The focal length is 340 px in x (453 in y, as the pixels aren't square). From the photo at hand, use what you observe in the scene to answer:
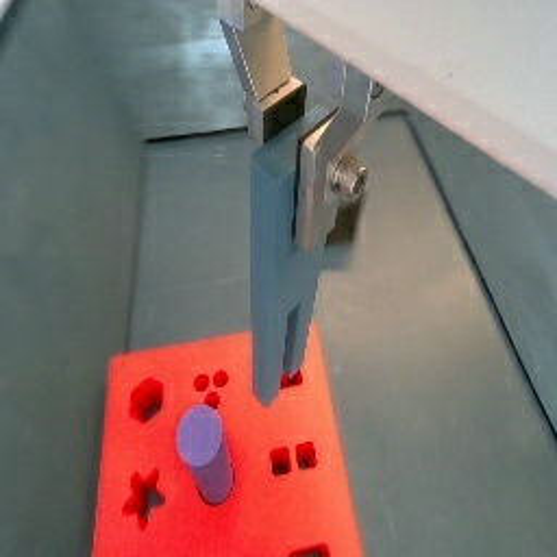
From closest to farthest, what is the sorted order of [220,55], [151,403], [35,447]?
[35,447] → [151,403] → [220,55]

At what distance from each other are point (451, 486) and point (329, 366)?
0.161 metres

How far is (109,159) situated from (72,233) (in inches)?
5.33

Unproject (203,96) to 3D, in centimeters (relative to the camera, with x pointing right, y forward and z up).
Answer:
(-12.3, 60.8, 24.8)

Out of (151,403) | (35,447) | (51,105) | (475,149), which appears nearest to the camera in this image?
(35,447)

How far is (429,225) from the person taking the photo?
533 mm

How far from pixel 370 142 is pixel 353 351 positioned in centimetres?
32.9

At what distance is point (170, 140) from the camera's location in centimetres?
62.0

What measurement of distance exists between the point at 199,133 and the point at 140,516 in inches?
18.66

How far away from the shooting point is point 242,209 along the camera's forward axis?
21.38 inches

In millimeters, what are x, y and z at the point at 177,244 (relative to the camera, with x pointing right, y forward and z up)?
(-142, 510, 41)

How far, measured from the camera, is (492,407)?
0.402m

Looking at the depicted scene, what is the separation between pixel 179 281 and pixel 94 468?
0.203 m

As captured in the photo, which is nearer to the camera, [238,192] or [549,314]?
[549,314]

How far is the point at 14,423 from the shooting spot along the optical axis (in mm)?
305

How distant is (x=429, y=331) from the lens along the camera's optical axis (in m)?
0.448

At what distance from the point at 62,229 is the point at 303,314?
35.6 centimetres

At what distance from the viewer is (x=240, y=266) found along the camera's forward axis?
1.618 ft

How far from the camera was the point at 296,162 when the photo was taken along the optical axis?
0.405 feet

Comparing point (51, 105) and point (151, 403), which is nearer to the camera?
point (151, 403)

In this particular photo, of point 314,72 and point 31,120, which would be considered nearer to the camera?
point 31,120

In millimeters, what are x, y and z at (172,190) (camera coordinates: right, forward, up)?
(-163, 562, 112)

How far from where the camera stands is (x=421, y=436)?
387mm
